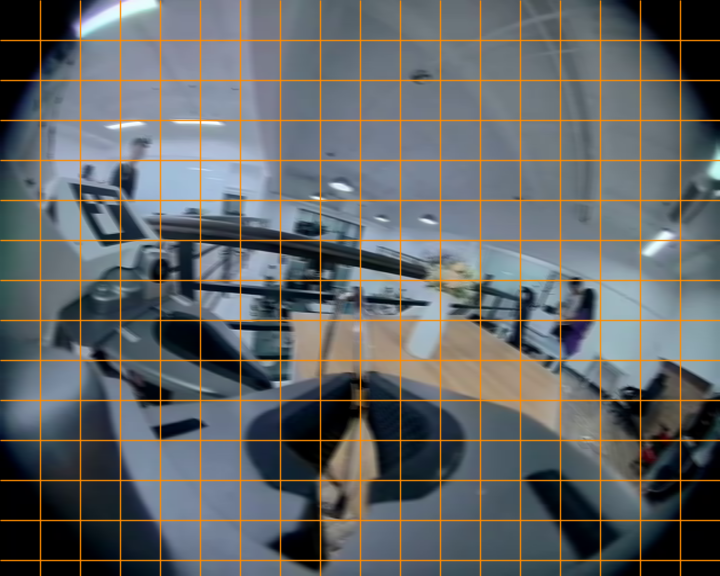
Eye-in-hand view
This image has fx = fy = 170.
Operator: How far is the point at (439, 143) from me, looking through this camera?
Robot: about 2.43 m
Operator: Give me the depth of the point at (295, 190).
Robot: about 5.10 m
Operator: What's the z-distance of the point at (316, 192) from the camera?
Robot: about 5.25 m
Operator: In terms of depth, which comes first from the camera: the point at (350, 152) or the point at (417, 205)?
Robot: the point at (350, 152)
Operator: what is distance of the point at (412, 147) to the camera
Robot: about 2.79 m
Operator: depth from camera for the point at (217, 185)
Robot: about 2.99 m
